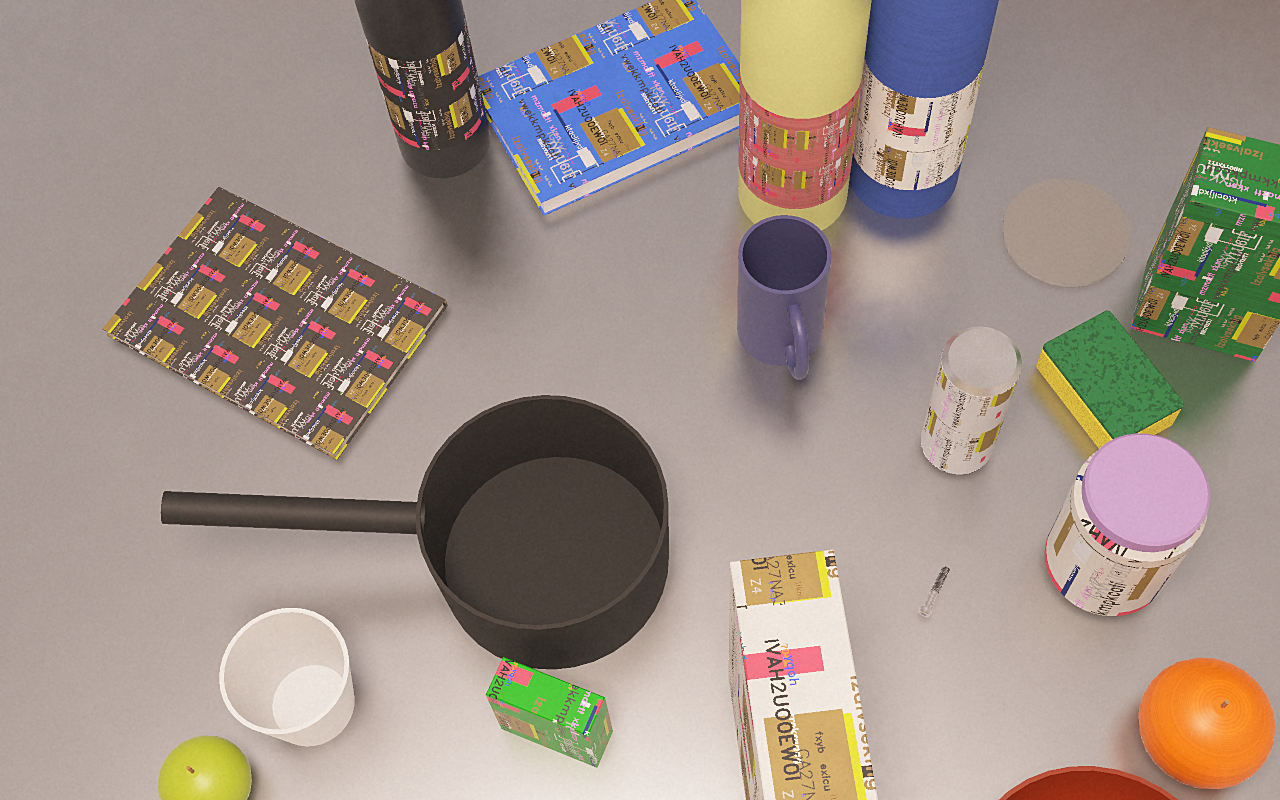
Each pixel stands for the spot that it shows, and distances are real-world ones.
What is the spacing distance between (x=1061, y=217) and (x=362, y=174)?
0.56 metres

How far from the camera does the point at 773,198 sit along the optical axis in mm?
1229

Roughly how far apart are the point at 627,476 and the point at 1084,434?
33.9cm

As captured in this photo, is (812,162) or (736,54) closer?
(812,162)

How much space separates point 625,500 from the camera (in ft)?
3.84

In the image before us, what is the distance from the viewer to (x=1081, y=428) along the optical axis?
1.18m

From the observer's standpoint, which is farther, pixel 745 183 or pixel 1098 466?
pixel 745 183

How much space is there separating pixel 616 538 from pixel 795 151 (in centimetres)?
31.0

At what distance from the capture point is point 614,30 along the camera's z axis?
1347mm

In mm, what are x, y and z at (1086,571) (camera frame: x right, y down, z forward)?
(298, 114, 1066)

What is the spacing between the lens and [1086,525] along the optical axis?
1.03 m

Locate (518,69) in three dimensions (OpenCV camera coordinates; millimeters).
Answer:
(-101, -275, 1334)

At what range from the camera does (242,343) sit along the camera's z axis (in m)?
1.24

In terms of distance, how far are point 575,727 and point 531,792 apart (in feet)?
0.31

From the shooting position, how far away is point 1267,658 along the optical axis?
43.30 inches

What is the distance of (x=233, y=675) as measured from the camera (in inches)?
41.70

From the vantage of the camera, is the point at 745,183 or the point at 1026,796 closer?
the point at 1026,796
